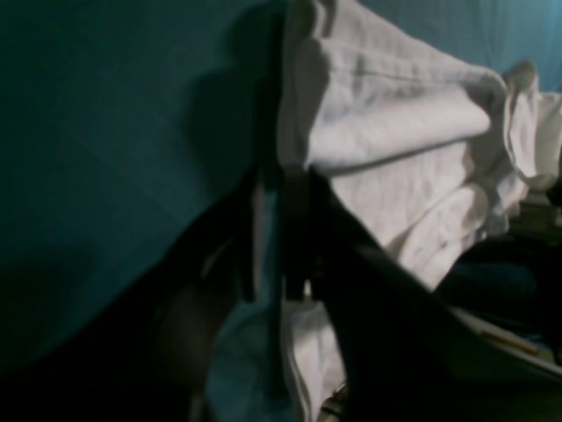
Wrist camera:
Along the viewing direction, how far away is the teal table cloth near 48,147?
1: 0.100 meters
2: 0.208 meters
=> 1
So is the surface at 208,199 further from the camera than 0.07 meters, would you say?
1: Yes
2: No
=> 1
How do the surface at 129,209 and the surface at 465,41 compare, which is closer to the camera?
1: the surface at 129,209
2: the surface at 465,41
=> 1
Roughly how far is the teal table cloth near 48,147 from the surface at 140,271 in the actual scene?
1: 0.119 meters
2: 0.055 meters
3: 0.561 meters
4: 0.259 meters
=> 2
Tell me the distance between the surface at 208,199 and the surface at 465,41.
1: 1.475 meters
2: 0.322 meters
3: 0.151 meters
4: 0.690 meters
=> 2
